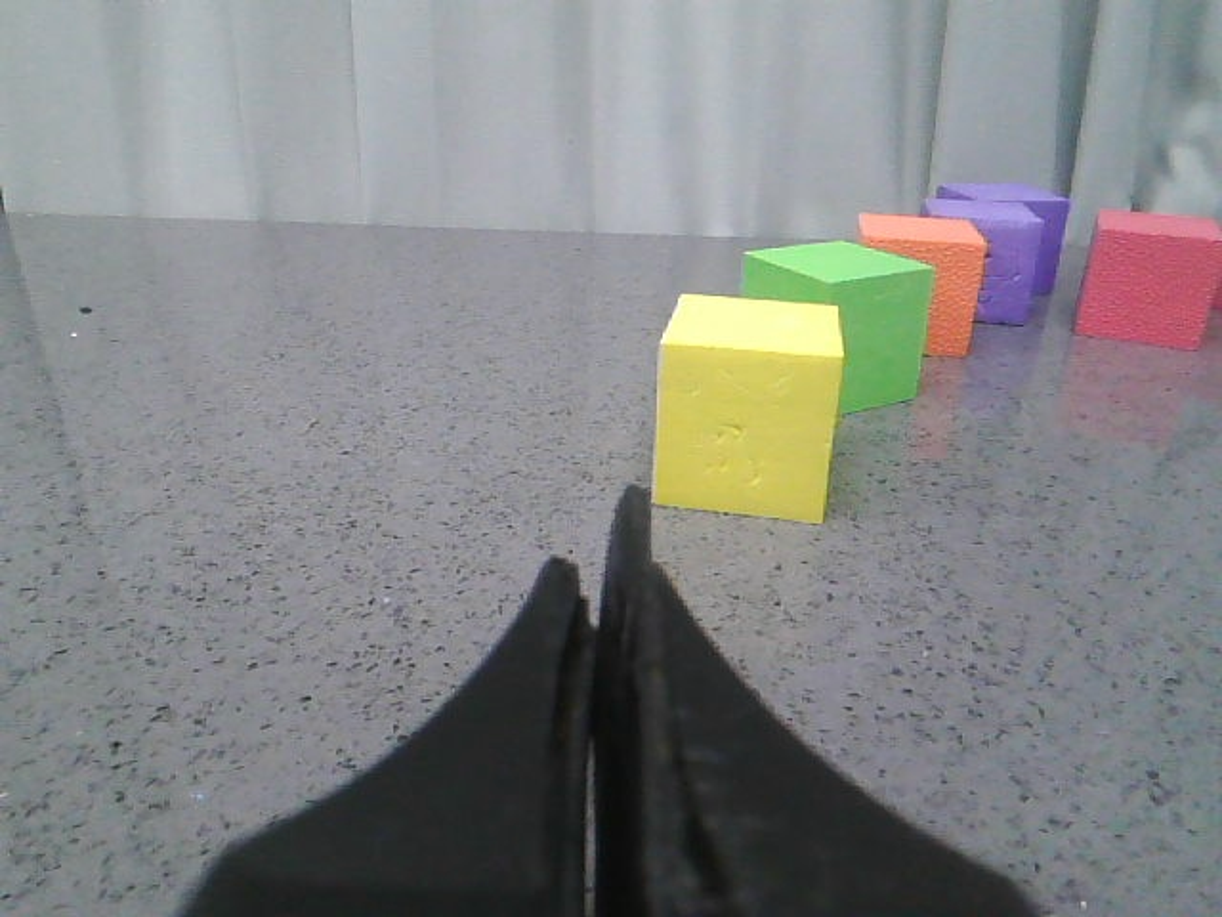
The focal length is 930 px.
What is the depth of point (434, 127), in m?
0.728
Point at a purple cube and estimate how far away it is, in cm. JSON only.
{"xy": [1003, 241], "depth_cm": 52.3}
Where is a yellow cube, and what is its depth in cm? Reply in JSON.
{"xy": [745, 405], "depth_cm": 31.2}
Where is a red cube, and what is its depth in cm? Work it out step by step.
Pixel: (1146, 277)
Endpoints: (1143, 342), (1161, 214)
Apparent span = √((1161 - 1143)² + (342 - 214)²) = 129 px
Actual span ≈ 7.4 cm
Distance = focal length · actual span / apparent span = 930 · 7.4 / 129 = 53.3 cm
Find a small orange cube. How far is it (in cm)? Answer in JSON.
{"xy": [930, 281], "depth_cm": 41.3}
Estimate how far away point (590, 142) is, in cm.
73.3
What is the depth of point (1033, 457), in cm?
37.9
